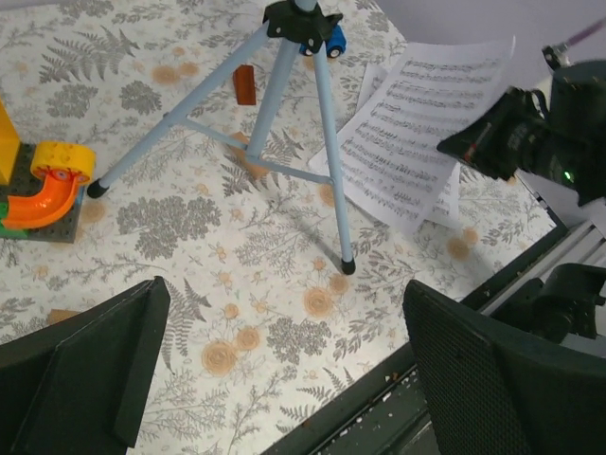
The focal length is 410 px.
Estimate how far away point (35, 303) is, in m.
0.445
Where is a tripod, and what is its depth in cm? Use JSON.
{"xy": [296, 23], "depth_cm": 35.4}
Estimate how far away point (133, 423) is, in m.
0.117
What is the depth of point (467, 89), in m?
0.586
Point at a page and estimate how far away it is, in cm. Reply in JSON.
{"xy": [433, 95], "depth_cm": 62.7}
